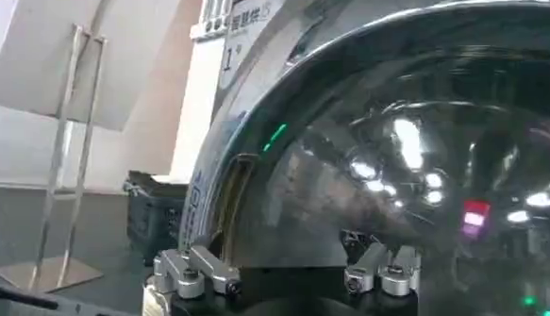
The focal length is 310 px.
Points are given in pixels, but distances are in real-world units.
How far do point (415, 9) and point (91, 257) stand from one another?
5.635 feet

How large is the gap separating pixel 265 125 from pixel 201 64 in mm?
1798

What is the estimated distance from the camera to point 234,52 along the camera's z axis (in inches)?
17.07

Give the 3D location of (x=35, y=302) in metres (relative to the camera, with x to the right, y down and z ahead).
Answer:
(-0.558, 0.335, 0.701)

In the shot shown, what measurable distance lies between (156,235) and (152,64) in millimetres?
870

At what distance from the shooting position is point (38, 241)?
5.020ft

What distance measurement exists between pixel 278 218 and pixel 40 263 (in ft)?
4.238

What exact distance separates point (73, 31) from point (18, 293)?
992 millimetres

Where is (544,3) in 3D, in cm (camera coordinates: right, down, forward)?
(16.3, -9.3, 19.3)

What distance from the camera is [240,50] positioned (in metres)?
0.424

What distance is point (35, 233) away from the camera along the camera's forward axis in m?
1.622

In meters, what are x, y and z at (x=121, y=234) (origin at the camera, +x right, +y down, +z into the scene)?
(-0.978, 0.485, 1.947)

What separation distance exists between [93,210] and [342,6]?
260.3 centimetres

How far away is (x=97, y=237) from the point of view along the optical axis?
70.72 inches

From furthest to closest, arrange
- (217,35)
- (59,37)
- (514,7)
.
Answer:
1. (217,35)
2. (59,37)
3. (514,7)

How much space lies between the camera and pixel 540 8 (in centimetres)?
19.6

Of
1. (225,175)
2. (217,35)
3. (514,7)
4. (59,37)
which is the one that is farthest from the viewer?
(217,35)

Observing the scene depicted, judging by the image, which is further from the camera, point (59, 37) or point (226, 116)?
point (59, 37)

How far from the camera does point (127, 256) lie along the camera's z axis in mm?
1608

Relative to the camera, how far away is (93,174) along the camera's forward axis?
2754 mm

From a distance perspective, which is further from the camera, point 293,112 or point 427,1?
point 293,112

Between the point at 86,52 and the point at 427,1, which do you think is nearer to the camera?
the point at 427,1

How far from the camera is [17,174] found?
244.4cm
